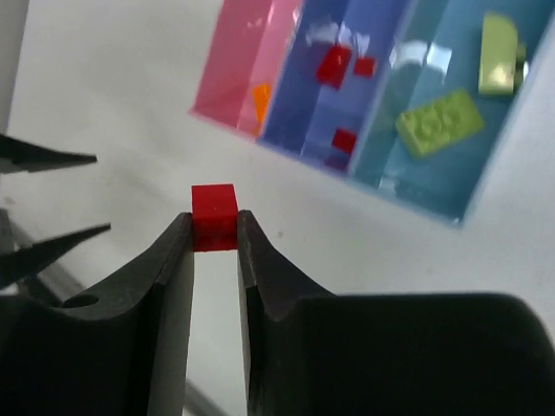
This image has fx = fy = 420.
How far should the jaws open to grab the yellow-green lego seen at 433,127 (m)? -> 0.03 metres
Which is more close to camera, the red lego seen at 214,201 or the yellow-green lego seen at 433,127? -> The red lego
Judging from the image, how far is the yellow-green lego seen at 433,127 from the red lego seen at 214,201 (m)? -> 0.21 metres
